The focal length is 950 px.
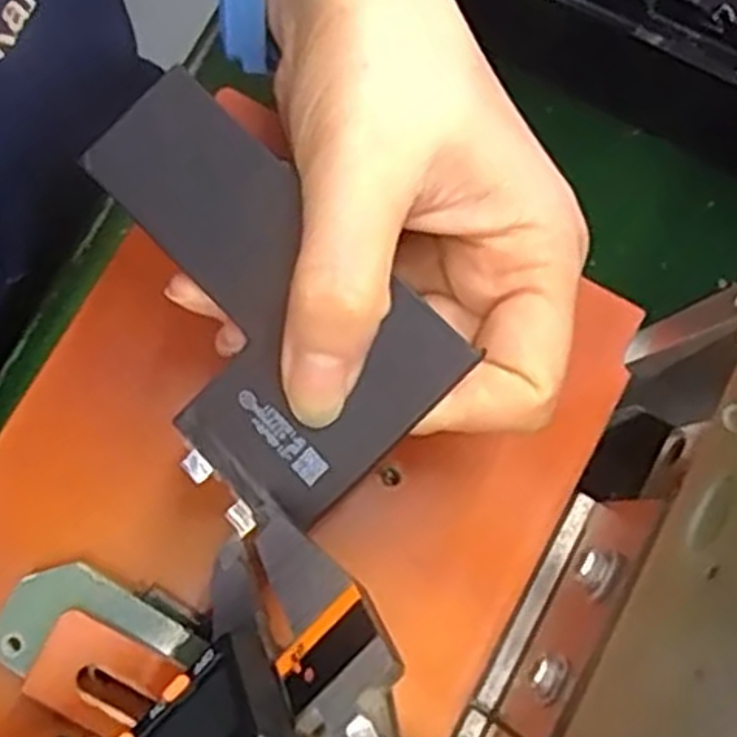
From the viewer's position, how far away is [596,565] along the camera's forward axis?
0.223 meters

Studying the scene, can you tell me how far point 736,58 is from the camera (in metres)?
0.352

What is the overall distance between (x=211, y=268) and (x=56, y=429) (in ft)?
0.249

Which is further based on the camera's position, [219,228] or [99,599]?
[99,599]

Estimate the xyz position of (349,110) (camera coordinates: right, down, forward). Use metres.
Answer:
(-0.004, -0.052, 0.191)

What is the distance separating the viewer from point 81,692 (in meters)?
0.227

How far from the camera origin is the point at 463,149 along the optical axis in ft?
0.673

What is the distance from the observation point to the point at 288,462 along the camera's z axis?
0.201 meters

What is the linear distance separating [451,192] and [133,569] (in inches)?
5.06

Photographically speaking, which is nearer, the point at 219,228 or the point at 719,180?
the point at 219,228

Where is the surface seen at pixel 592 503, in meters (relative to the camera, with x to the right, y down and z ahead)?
(0.058, 0.035, 0.259)

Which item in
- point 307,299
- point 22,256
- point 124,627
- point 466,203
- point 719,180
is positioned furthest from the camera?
point 719,180

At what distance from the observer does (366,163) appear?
0.190m

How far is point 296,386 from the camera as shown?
19.7 cm

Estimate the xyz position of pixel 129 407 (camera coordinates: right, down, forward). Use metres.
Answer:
(-0.065, 0.011, 0.253)

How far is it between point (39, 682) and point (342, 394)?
10.7cm

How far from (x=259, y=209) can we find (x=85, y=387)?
0.260 ft

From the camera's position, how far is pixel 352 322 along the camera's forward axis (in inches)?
7.28

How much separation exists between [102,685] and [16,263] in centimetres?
11.6

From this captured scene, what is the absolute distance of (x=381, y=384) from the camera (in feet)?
0.668

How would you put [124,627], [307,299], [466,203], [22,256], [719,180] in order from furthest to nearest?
1. [719,180]
2. [22,256]
3. [124,627]
4. [466,203]
5. [307,299]

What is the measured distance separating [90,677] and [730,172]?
0.316 metres

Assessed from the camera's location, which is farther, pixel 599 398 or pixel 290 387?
pixel 599 398
